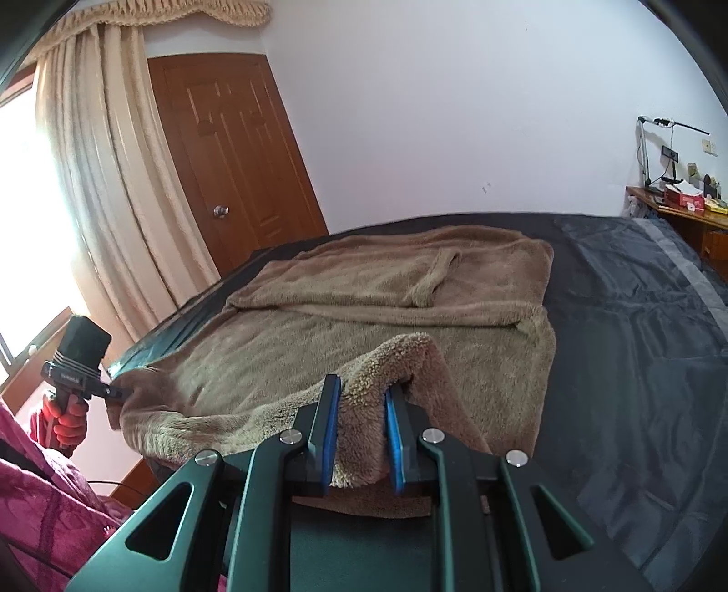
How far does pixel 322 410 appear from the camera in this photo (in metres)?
0.089

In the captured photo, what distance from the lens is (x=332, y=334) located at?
31.4cm

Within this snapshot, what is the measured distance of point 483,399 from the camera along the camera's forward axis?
0.595ft

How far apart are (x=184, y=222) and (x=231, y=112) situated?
0.860 meters

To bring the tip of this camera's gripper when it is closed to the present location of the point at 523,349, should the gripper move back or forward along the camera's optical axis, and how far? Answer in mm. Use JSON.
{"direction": "forward", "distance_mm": 72}

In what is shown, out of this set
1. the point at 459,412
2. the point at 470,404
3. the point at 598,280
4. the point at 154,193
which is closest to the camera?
the point at 459,412

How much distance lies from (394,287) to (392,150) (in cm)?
157.7

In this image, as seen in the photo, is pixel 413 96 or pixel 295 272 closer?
pixel 295 272

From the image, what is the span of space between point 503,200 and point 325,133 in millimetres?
1275

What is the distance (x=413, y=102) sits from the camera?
4.240ft

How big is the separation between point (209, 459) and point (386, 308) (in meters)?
0.257

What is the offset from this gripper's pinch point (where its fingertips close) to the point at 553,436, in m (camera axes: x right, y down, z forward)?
(0.131, 0.051, 0.012)

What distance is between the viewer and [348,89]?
1.388 meters

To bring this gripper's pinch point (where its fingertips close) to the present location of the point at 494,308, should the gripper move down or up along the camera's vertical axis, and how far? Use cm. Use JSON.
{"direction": "up", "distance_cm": 3.7}

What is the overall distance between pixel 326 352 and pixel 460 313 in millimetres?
142

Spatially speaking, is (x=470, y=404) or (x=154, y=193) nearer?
(x=470, y=404)

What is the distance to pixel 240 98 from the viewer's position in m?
1.305

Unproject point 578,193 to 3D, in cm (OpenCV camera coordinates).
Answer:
(124.5, -66.1, 111.3)

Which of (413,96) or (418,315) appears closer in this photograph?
(418,315)

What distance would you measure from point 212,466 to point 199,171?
5.331ft

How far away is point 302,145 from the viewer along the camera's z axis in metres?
1.805

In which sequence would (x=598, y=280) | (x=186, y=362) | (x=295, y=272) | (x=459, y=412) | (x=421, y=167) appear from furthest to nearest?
(x=421, y=167)
(x=295, y=272)
(x=186, y=362)
(x=598, y=280)
(x=459, y=412)

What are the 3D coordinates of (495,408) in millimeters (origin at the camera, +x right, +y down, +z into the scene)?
(97, 70, 172)

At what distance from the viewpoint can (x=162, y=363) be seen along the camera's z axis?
369 millimetres

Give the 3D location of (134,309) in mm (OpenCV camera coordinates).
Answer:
(-960, 2, 901)

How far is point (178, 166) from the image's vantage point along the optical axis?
1081mm

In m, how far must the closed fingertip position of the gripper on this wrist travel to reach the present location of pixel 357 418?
0.033
